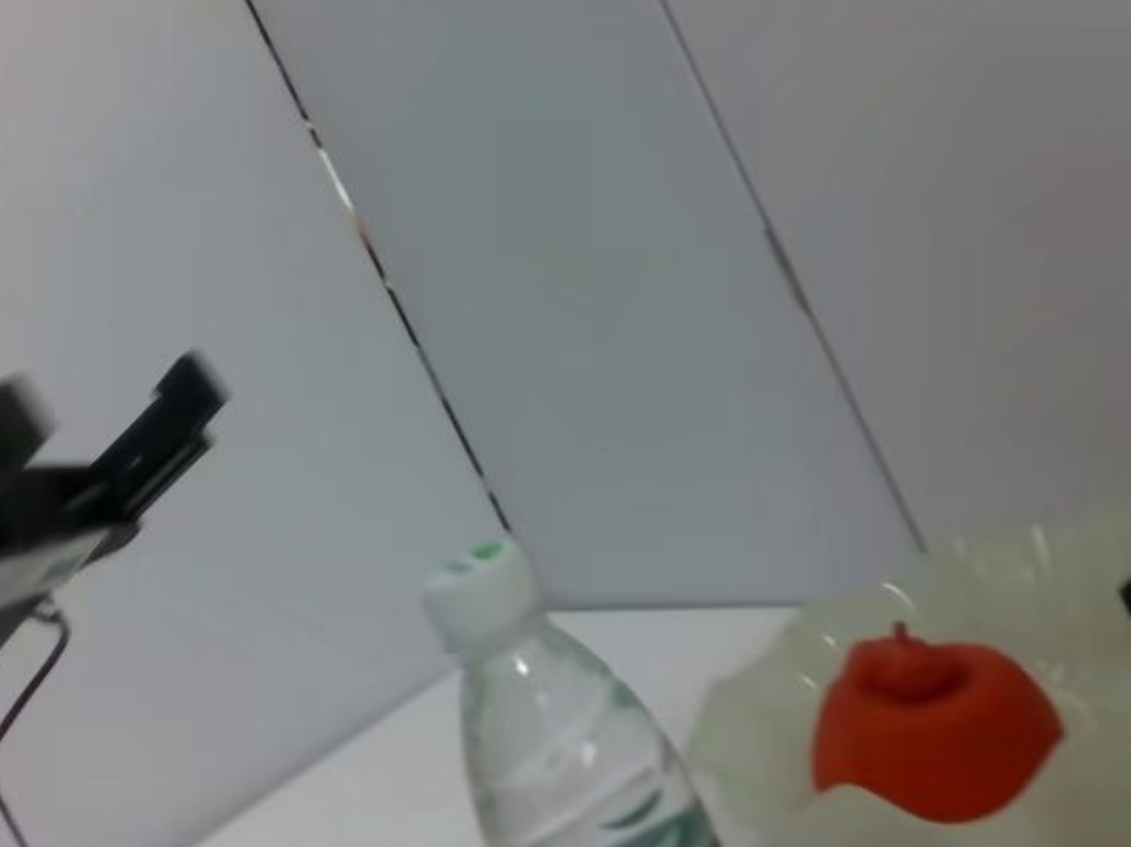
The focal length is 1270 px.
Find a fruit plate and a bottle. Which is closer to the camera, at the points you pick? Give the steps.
Fruit plate: pixel (1031, 593), depth ≈ 52.8 cm
Bottle: pixel (572, 770), depth ≈ 34.0 cm
Compare the depths: 34.0 < 52.8
Closer: bottle
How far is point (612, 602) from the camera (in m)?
0.920
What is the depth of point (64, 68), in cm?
90.0
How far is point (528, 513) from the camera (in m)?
0.966
